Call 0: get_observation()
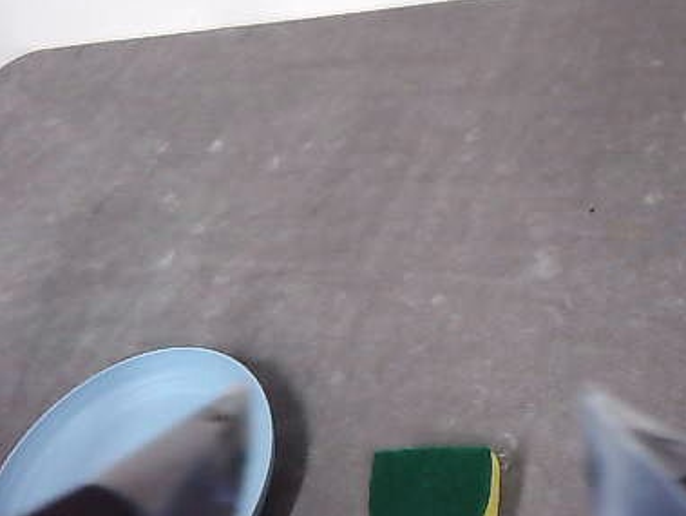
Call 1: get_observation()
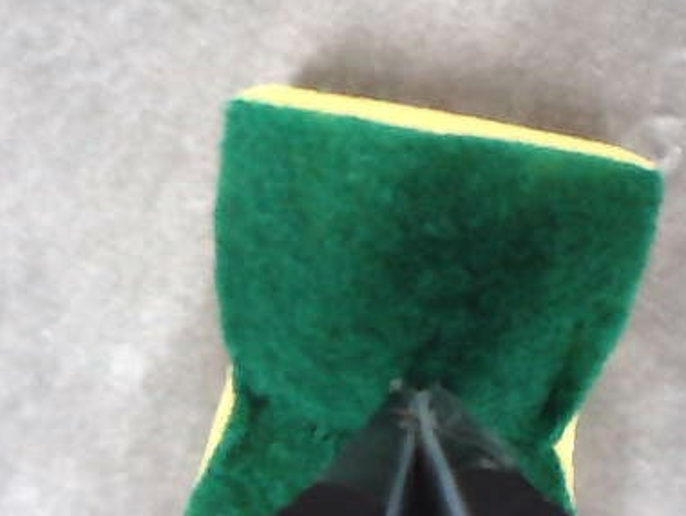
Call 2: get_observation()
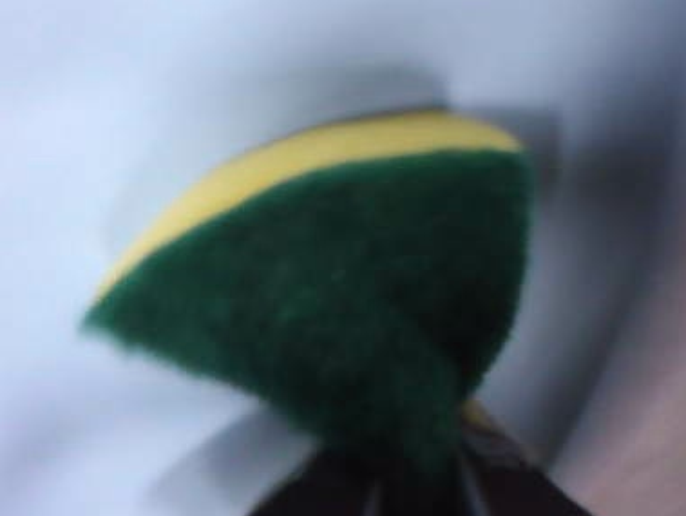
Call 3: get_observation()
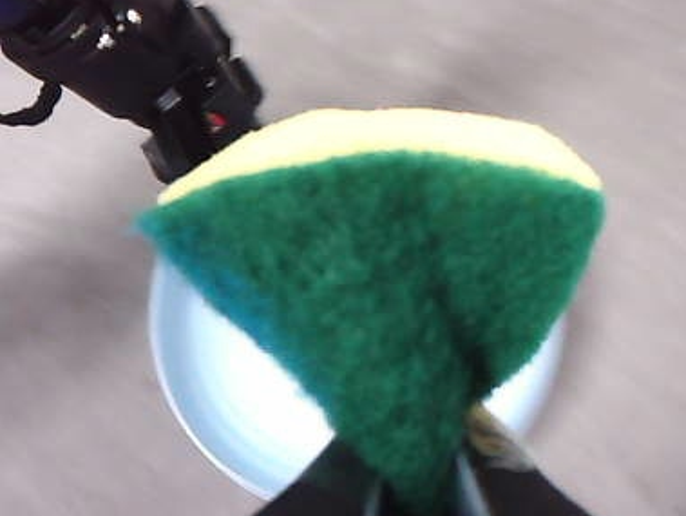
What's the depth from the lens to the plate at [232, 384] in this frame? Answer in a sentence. The plate at [232, 384] has a depth from the camera of 0.462 m.
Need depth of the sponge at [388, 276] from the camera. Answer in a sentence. The camera sees the sponge at [388, 276] at a depth of 0.095 m.
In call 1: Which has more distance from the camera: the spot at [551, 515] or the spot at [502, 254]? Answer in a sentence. Between the spot at [502, 254] and the spot at [551, 515], the object deeper in the scene is the spot at [502, 254].
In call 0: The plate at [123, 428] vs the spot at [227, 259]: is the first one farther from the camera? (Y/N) N
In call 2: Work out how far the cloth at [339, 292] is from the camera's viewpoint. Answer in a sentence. The cloth at [339, 292] lies at roughly 0.163 m from the camera.
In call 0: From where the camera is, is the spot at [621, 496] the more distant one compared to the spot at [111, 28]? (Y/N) N
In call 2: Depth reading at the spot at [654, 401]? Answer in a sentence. The spot at [654, 401] has a depth from the camera of 0.282 m.
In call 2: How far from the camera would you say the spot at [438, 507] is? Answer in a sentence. The range from the camera to the spot at [438, 507] is 0.106 m.
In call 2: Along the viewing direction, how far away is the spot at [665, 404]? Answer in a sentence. Judging by eye, the spot at [665, 404] is 0.283 m from the camera.
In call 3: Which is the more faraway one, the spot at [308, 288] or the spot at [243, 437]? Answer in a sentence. When the spot at [308, 288] and the spot at [243, 437] are compared by camera distance, the farther is the spot at [243, 437].
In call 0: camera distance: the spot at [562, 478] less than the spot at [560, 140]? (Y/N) Y
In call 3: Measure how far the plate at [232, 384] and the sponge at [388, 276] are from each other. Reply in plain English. Straight-line distance, the plate at [232, 384] to the sponge at [388, 276]: 0.379 m.
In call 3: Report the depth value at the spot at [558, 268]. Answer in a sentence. The estimated depth of the spot at [558, 268] from the camera is 0.100 m.
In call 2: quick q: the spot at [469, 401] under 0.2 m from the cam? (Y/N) Y
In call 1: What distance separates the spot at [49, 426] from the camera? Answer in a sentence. The camera's distance to the spot at [49, 426] comes out to 0.167 m.
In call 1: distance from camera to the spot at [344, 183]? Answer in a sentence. Seen from the camera, the spot at [344, 183] lies at a depth of 0.131 m.
